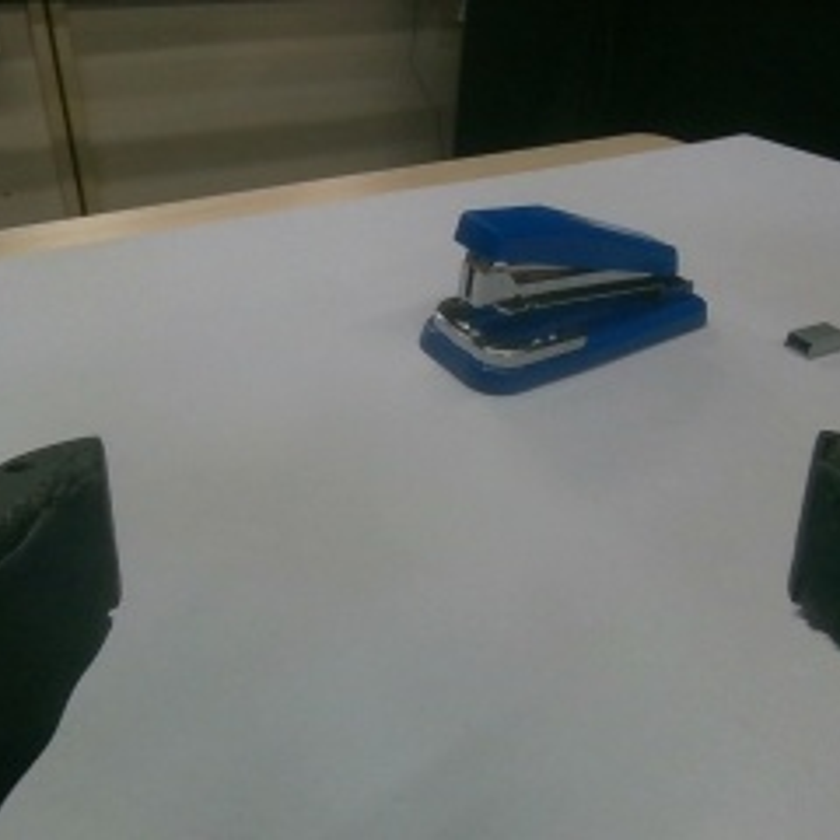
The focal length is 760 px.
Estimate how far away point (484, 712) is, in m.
0.184
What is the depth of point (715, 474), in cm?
26.2
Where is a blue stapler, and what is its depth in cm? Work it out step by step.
Position in the image: (575, 295)
Endpoints: (426, 326), (663, 241)
Span in pixels = √((663 - 426)² + (326 - 241)²) = 252 px
Actual span ≈ 11.3 cm
Depth = focal length × actual span / span in pixels = 760 × 11.3 / 252 = 34.1 cm
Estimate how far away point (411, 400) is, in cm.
29.3
